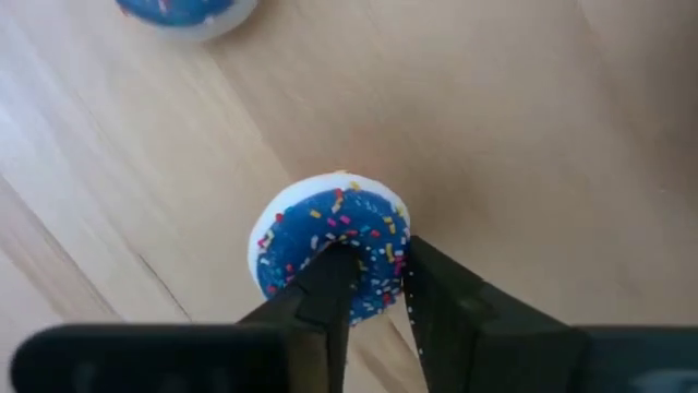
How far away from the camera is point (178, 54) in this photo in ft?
0.349

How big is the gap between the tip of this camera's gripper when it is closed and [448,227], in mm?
23

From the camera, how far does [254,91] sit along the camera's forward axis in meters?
0.106

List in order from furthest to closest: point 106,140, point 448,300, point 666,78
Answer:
point 106,140 > point 666,78 > point 448,300

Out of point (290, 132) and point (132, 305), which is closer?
point (290, 132)

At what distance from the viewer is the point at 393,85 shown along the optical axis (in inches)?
3.99

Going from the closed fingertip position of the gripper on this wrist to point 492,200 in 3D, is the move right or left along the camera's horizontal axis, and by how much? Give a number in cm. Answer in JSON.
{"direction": "right", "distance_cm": 3.3}

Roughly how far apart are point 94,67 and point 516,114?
0.129 m

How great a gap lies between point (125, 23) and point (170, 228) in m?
0.066

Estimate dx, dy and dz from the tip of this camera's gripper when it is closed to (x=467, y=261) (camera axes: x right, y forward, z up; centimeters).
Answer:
(2.8, 0.3, -0.2)

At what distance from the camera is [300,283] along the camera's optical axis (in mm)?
71

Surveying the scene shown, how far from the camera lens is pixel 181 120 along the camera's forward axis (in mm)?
111

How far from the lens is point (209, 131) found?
11.1cm

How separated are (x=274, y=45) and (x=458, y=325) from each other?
88mm

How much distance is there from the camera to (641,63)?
0.092 m

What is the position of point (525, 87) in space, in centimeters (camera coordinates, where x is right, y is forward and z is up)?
(4.9, 9.7, 3.0)

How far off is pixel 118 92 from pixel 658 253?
0.569 ft

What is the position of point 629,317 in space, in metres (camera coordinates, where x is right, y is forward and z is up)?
(0.089, 0.110, -0.038)

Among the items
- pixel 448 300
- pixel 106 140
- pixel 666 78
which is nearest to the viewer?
pixel 448 300

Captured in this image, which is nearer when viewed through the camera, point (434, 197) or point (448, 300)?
point (448, 300)

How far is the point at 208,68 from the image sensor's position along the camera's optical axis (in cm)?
10.6

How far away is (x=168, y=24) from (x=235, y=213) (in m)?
0.057

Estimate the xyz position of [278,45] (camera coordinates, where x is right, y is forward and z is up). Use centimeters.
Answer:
(-2.0, 10.2, 4.4)

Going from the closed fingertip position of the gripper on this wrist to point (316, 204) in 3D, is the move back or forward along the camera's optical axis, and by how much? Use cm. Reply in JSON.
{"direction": "back", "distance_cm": 2.2}

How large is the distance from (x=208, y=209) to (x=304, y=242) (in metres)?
0.046

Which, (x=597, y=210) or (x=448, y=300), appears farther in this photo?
(x=597, y=210)

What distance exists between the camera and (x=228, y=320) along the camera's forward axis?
0.128m
